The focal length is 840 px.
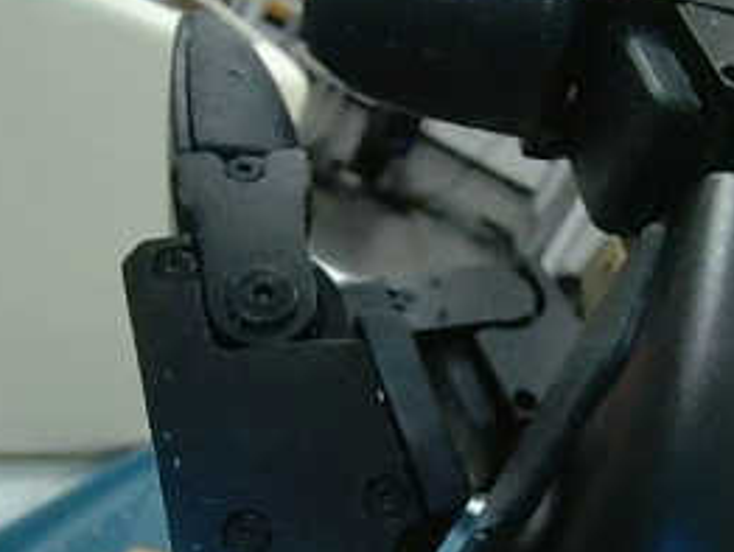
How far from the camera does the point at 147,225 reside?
1.009ft

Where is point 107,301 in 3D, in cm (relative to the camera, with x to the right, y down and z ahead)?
(-9.3, 1.0, 31.5)

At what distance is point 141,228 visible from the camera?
306 mm

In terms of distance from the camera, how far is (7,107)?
26.7 centimetres

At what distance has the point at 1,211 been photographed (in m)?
0.280

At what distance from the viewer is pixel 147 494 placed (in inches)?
13.25

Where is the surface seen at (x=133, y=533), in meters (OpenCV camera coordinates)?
(-0.087, 0.096, 0.313)

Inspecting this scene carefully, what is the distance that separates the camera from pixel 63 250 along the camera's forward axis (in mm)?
297

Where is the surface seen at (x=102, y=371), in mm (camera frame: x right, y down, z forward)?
(-100, 37, 329)

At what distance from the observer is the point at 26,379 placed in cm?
31.5

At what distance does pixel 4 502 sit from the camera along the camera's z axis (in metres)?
0.308

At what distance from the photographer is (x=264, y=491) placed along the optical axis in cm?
7.4
